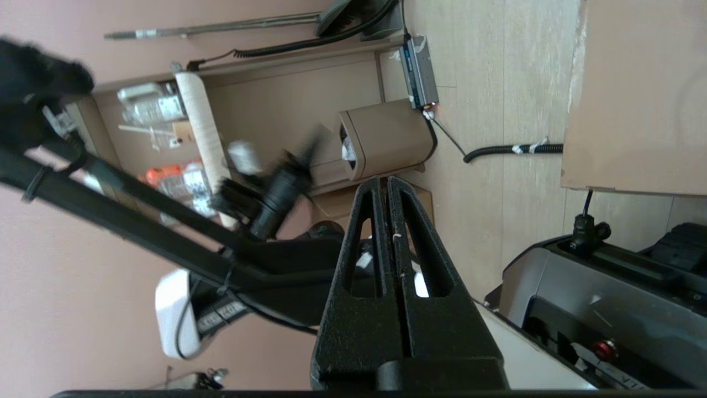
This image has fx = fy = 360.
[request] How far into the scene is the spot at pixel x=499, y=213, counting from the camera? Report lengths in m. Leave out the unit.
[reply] 1.08
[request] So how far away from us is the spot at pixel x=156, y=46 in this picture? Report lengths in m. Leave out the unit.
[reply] 1.25
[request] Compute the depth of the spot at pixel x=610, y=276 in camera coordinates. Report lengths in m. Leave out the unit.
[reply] 0.47
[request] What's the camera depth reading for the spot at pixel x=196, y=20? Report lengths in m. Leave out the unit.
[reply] 1.28
